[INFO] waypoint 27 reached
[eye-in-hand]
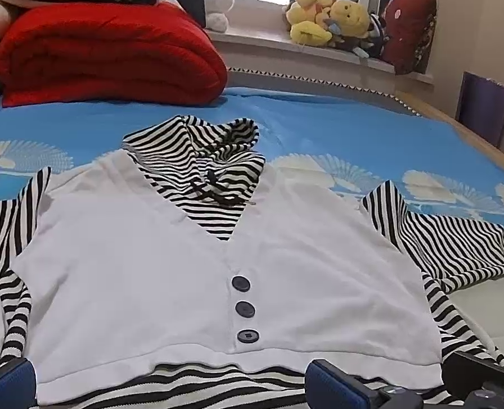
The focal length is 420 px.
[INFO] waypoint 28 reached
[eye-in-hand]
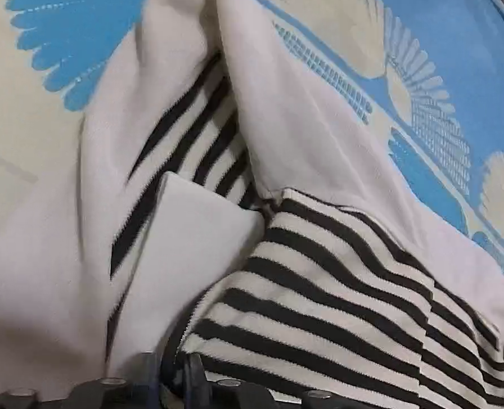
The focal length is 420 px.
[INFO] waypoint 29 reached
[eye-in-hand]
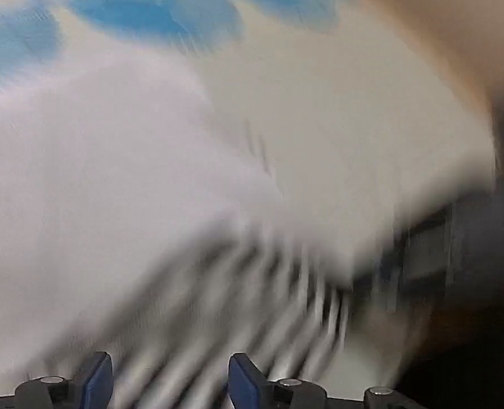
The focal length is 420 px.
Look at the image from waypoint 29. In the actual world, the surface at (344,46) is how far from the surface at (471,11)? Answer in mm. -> 653
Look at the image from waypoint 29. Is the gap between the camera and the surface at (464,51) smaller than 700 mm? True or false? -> false
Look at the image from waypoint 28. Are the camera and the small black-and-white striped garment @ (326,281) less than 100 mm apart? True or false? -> false
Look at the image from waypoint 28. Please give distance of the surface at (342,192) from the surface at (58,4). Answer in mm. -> 173
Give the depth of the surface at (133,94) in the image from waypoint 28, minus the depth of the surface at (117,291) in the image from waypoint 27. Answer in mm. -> -205
